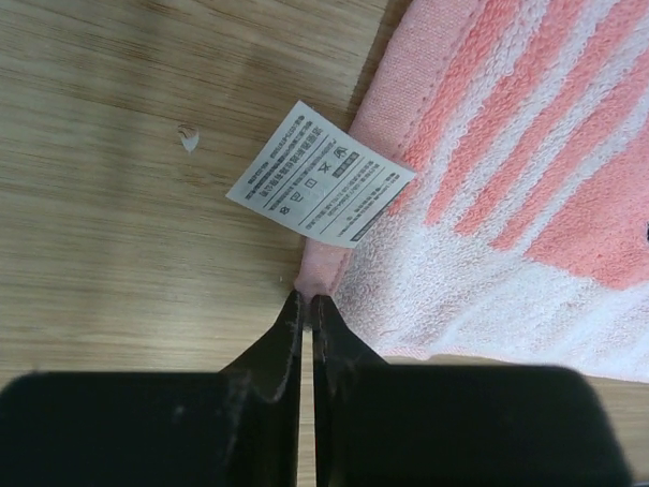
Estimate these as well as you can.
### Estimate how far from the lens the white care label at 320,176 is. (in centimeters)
11.9

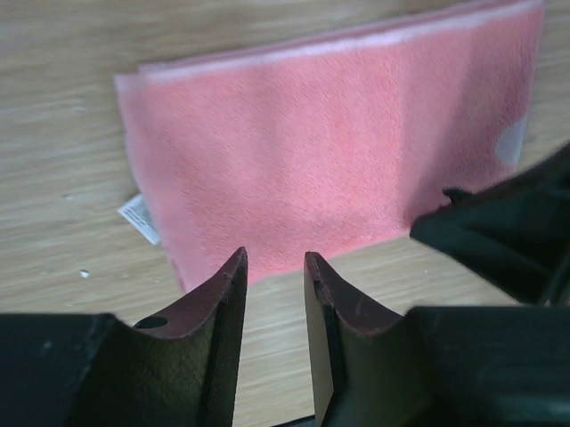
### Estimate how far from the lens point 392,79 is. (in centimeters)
19.9

